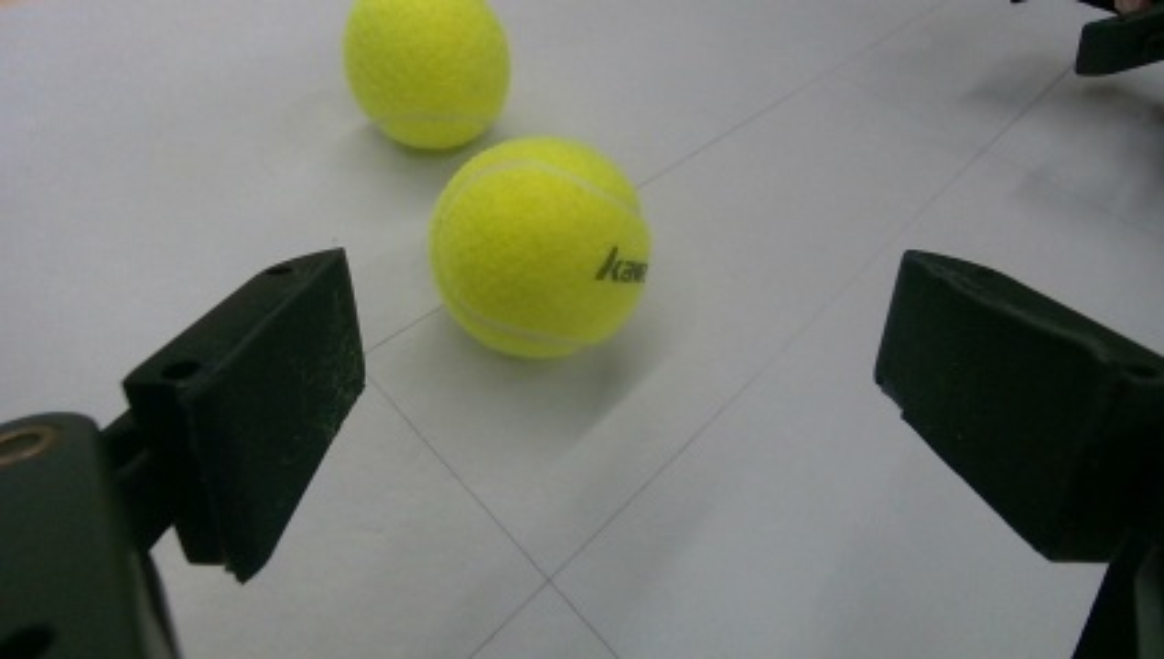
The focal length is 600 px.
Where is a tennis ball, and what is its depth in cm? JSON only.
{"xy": [539, 234], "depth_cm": 15.1}
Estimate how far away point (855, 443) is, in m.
0.190
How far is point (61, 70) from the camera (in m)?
0.273
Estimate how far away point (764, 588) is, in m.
0.159
